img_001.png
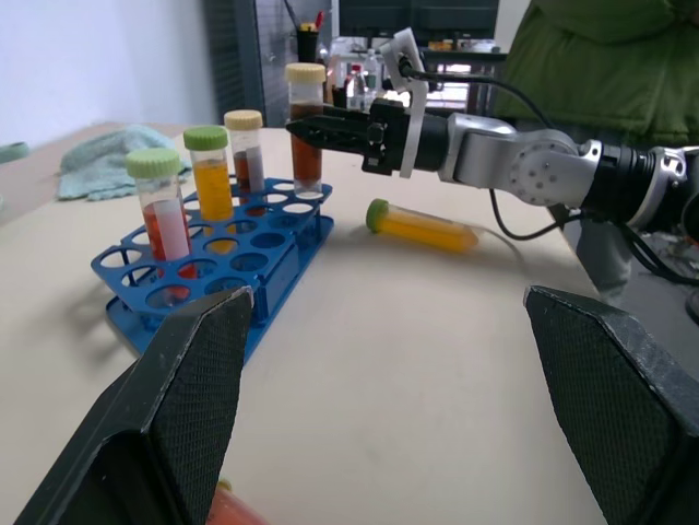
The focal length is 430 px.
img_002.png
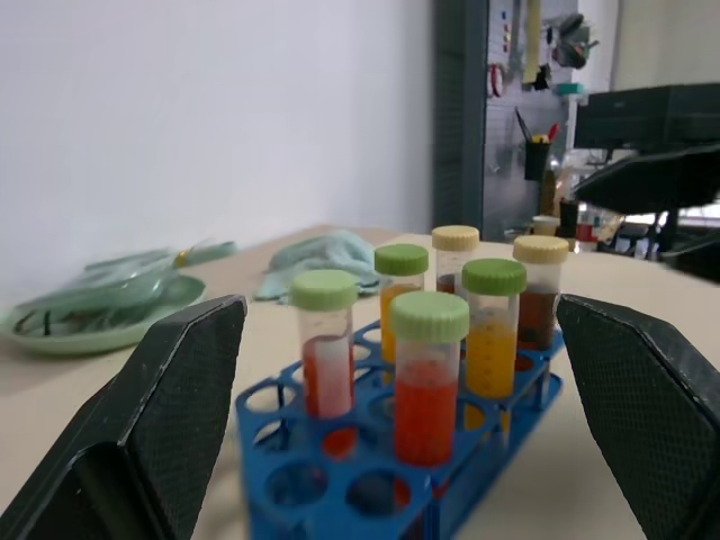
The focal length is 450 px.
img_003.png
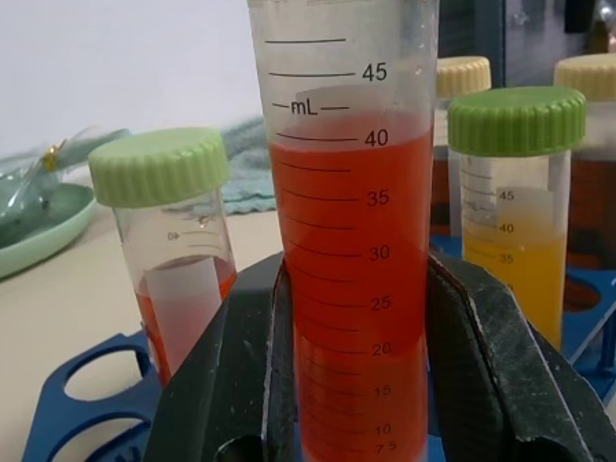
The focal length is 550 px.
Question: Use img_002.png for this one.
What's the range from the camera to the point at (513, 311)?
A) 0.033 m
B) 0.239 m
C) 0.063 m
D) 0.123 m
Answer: B

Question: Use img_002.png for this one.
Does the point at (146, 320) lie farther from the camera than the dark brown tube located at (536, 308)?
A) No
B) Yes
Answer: B

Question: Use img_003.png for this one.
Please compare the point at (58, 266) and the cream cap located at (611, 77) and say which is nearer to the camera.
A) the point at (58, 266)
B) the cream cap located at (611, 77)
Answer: B

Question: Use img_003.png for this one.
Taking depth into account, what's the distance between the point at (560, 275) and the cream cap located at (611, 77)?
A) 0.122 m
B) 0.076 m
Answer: B

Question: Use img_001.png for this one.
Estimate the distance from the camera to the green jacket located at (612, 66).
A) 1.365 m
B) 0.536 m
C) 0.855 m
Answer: C

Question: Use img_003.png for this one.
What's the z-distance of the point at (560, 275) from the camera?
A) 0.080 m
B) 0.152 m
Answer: B

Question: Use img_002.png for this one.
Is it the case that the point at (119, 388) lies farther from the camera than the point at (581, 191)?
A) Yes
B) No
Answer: B

